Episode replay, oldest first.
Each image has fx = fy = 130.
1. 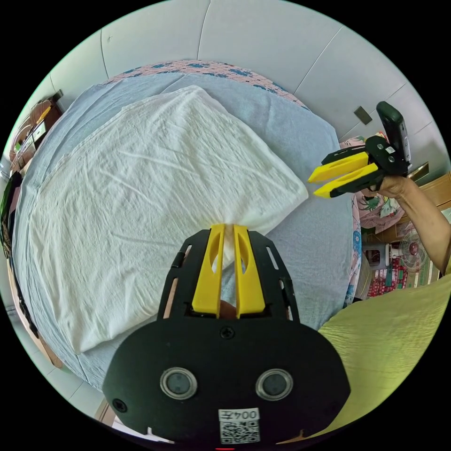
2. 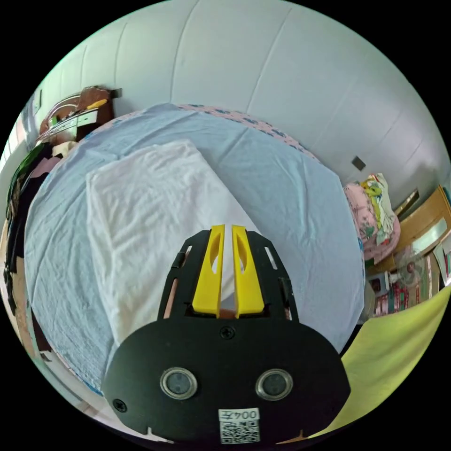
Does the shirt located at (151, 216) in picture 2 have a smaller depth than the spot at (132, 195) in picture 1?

No

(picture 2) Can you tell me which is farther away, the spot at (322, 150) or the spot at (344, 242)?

The spot at (322, 150)

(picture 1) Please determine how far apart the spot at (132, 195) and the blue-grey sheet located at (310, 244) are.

37.9 cm

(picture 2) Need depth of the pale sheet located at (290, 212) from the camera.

39.8 cm

